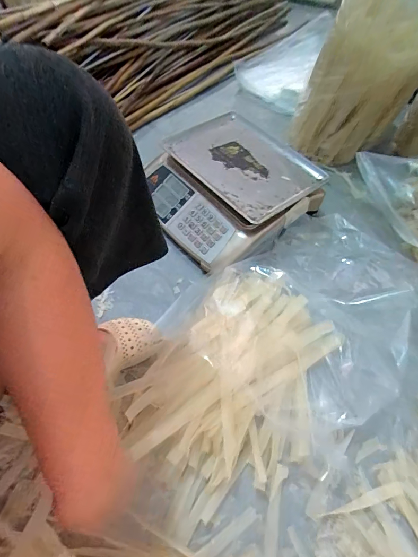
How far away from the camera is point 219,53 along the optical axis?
1.233 m

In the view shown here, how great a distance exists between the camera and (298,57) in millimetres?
1134

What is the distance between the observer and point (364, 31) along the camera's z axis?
681 millimetres

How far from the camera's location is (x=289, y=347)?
22.21 inches

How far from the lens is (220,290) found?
554 millimetres

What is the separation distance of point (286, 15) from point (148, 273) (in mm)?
1416

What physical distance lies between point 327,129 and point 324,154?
0.077 m

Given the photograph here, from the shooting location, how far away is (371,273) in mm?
676

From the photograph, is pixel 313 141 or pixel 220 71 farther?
pixel 220 71

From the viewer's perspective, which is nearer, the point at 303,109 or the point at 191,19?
the point at 303,109

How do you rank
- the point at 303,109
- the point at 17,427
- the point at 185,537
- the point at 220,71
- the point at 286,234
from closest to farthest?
1. the point at 185,537
2. the point at 17,427
3. the point at 286,234
4. the point at 303,109
5. the point at 220,71

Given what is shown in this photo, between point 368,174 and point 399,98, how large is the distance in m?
0.258

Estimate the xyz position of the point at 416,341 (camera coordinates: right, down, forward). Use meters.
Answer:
(0.397, 0.120, 0.636)

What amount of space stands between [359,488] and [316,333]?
236 millimetres

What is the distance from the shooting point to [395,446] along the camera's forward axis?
532 millimetres

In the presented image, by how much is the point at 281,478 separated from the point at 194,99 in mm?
1131

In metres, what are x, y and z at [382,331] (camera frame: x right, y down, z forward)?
(0.324, 0.099, 0.620)

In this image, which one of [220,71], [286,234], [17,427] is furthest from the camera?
[220,71]

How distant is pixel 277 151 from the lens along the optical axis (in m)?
0.791

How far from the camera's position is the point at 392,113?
0.861m

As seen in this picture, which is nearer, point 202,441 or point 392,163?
point 202,441

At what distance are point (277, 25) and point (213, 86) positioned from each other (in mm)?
550

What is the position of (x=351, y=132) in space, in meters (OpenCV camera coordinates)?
(0.376, -0.383, 0.875)
